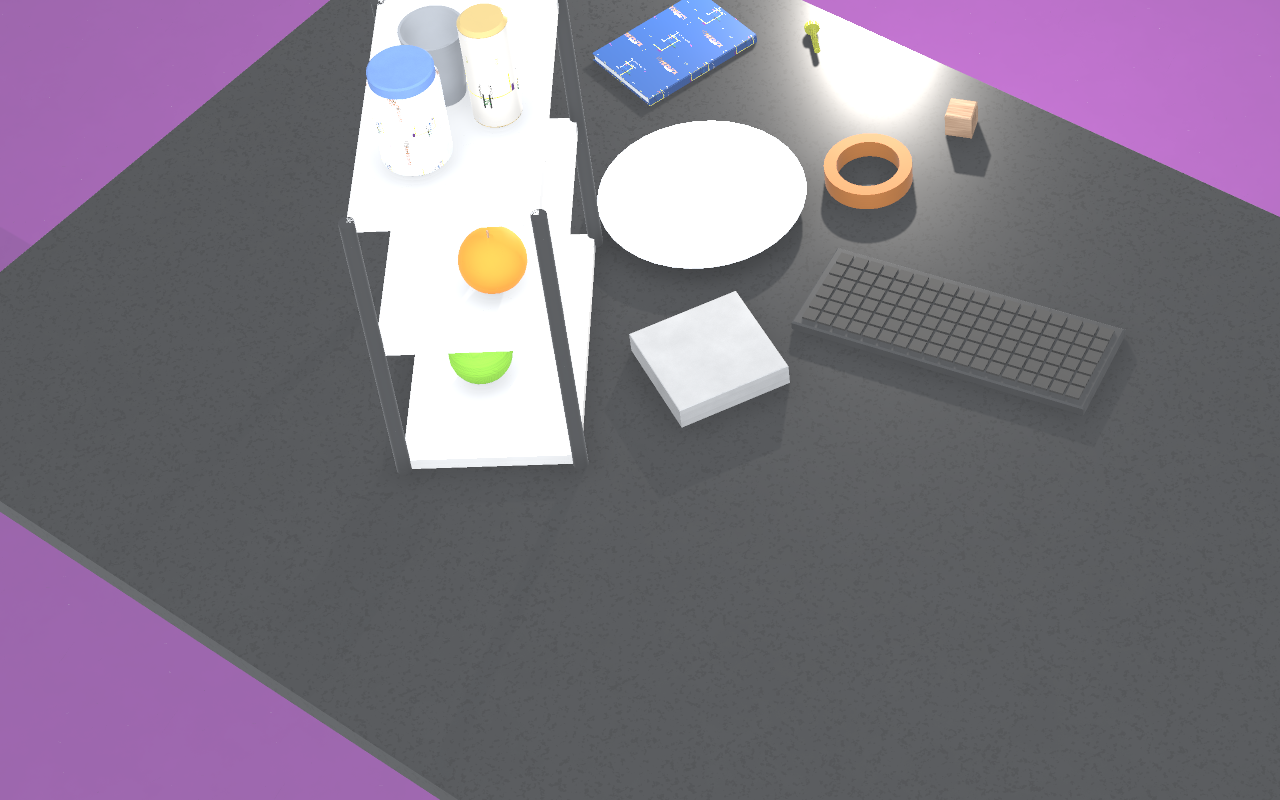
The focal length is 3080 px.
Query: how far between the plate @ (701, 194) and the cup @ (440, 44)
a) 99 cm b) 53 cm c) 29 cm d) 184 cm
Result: b
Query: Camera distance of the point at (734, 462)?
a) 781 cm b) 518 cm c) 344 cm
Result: c
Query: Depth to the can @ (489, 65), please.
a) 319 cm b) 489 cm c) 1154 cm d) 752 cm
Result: a
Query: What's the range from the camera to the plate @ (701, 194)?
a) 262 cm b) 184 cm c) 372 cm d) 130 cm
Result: c
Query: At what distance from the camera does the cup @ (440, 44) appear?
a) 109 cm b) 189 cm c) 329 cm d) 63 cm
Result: c
